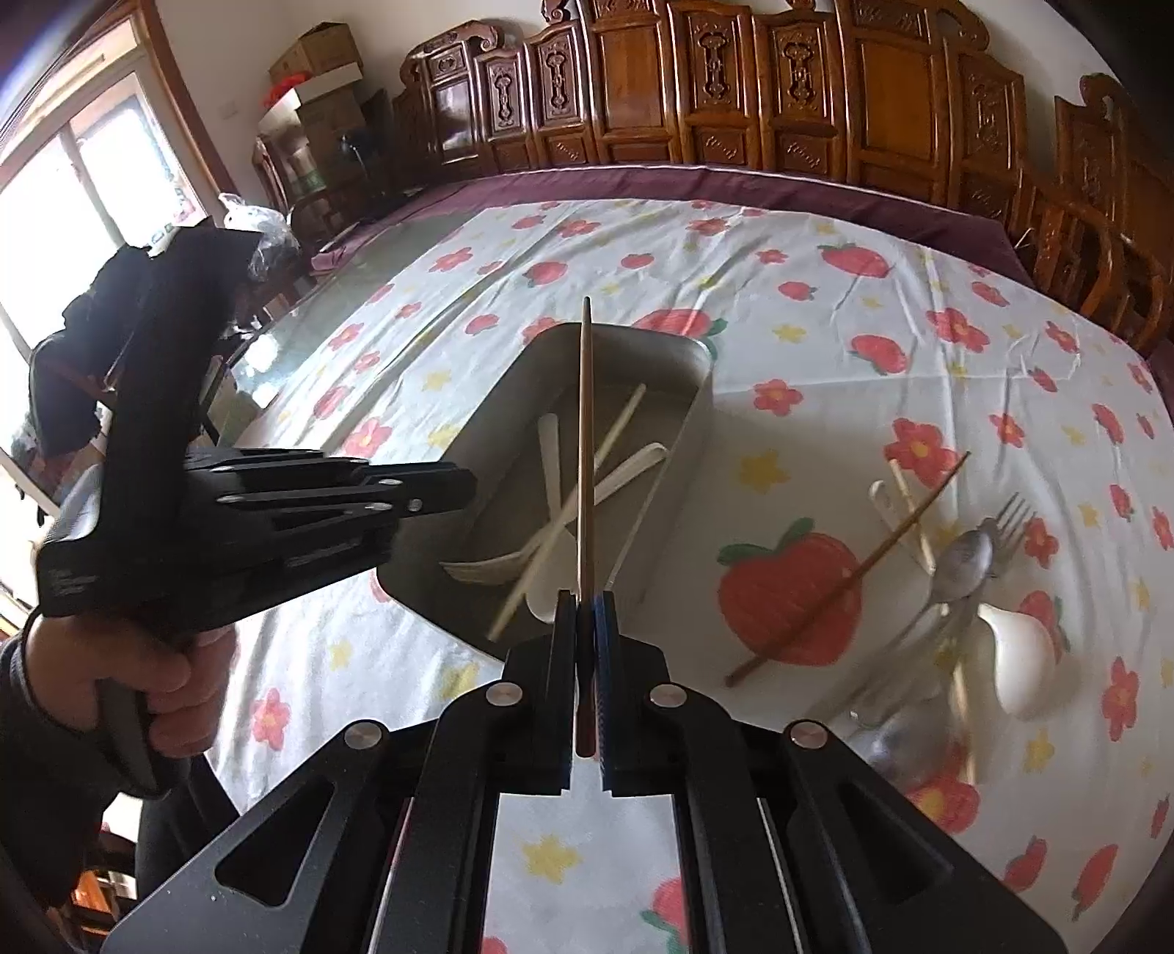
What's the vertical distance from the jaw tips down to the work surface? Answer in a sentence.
To bring its tips level with the work surface, the hand must descend 3.8 inches.
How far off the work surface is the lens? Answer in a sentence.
The camera is 8.7 inches above the work surface.
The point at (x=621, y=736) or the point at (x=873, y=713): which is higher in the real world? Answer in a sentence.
The one that's higher is the point at (x=621, y=736).
